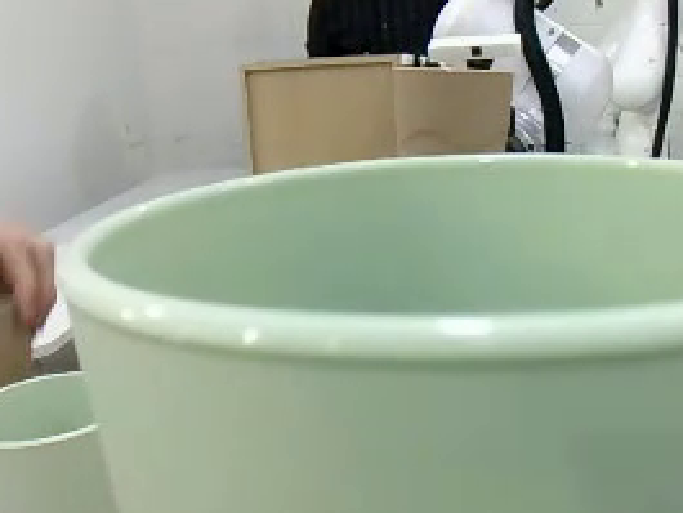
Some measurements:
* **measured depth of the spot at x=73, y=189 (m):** 2.77
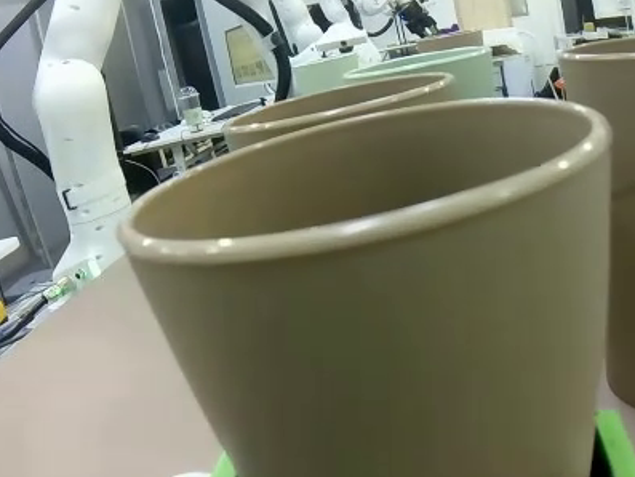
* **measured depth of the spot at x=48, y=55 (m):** 0.84
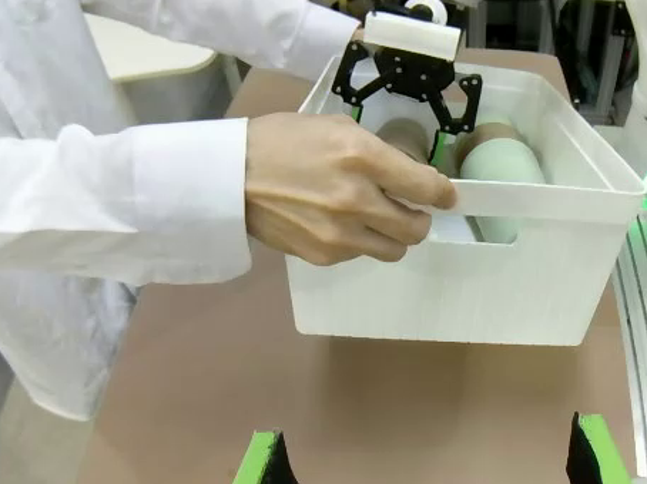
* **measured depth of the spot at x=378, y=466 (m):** 0.47
